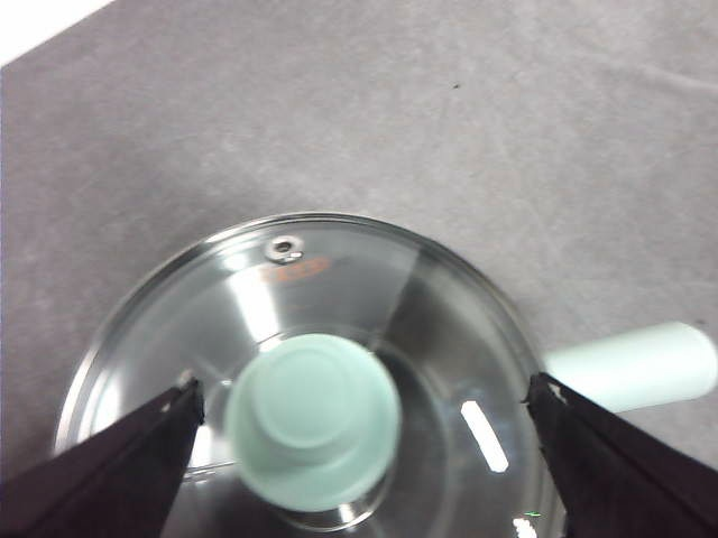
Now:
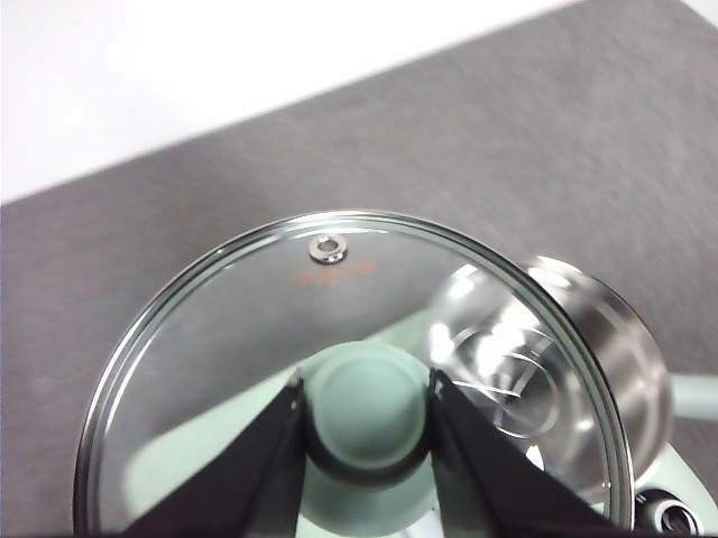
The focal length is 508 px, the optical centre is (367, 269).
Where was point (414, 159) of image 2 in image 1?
[176, 107]
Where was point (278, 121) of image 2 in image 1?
out of view
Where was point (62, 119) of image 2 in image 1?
out of view
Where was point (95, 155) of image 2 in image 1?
out of view
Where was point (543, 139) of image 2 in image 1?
[351, 35]
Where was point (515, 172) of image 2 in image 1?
[320, 88]
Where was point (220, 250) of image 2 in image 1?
moved
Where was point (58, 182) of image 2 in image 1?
out of view
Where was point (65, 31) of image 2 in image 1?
out of view
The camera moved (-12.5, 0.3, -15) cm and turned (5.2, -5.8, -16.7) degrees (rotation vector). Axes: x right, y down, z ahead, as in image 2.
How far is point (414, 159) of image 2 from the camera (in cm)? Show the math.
Match in image 1: (176, 107)
Lens distortion: small
Without the rotation = (176, 107) rotated by (-5.2, 5.8, 16.7) degrees = (281, 122)
Shift in x = 281 − 414 = -133 px
Pixels from centre = 281 − 367 = -86 px
Depth = (focal length × move right − pixels from centre × move ahead) ÷ shift = (508 × (-12.5) − (-86) × (-15)) ÷ (-133) = (-6350 − 1290) ÷ (-133) = -7640 ÷ (-133) = 57.4 cm
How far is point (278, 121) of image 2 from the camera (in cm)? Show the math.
Match in image 1: out of view, so can't triangulate
Estimated depth ≈ 58.7 cm
